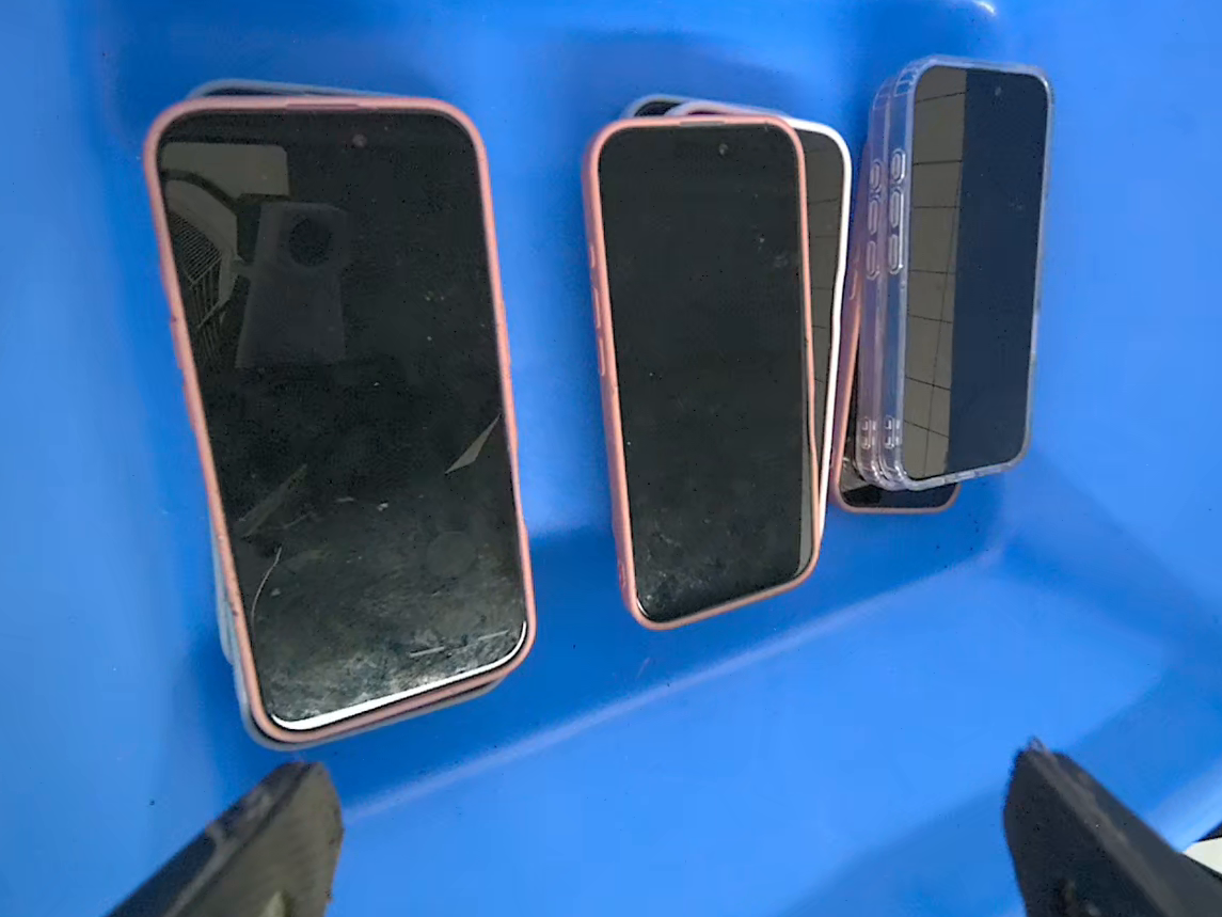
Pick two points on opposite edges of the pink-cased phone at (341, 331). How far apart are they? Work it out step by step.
Actual size ≈ 14.6 cm
Opposite edges: (304, 96), (403, 716)
Apparent size = √((403 − 304)² + (716 − 96)²) = 628 px
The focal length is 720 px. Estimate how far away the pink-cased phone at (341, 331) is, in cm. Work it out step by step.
Distance = focal length × actual size / apparent size = 720 × 14.6 / 628 = 16.7 cm
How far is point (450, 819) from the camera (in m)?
0.228
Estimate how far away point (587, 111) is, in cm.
23.3
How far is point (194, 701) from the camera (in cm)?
19.8
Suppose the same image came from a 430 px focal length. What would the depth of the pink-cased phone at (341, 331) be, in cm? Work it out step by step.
Distance = focal length × actual size / apparent size = 430 × 14.6 / 628 = 10.0 cm
